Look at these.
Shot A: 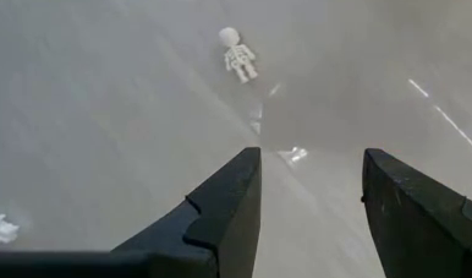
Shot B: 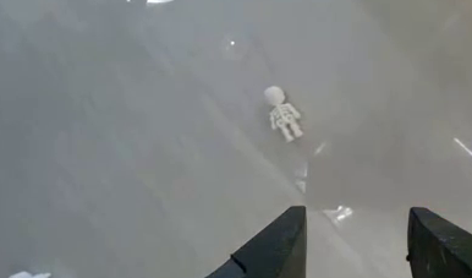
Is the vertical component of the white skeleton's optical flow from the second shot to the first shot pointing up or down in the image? up
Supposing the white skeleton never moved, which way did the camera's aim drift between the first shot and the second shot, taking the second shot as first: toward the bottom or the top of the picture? the bottom
